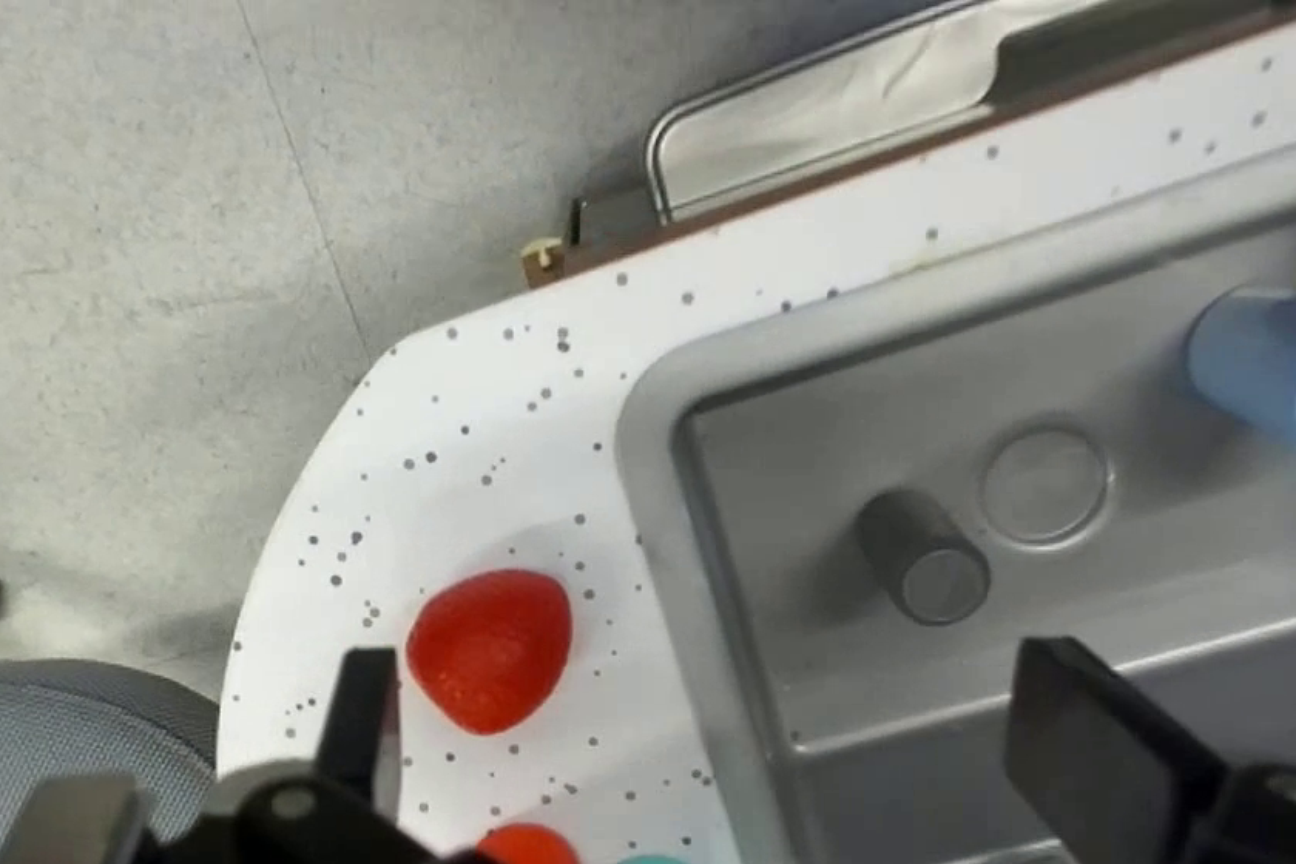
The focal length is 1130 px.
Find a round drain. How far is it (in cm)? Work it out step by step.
Pixel: (1043, 491)
Edges: (999, 532), (1089, 442)
Size in pixels = sqrt((1089 - 999)^2 + (532 - 442)^2) = 127 px
True size ≈ 4.0 cm
Depth = focal length * true size / size in pixels = 1130 * 4.0 / 127 = 35.6 cm
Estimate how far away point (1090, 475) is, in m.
0.375
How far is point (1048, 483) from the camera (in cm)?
37.7
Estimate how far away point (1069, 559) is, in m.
0.384
